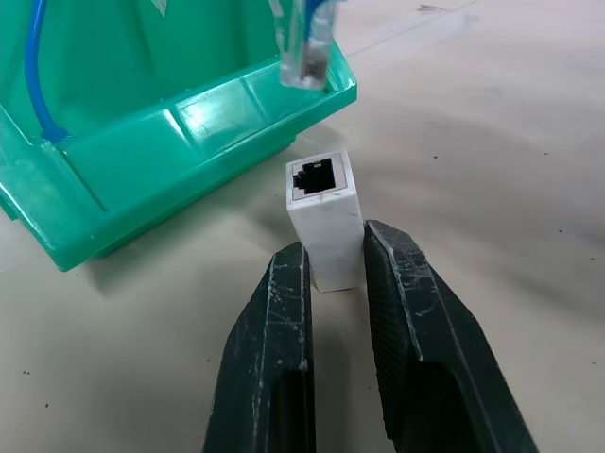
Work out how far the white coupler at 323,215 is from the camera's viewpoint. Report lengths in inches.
3.5 in
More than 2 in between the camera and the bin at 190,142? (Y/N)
Y
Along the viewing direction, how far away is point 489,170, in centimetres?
14.9 cm
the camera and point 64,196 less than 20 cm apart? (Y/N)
Y
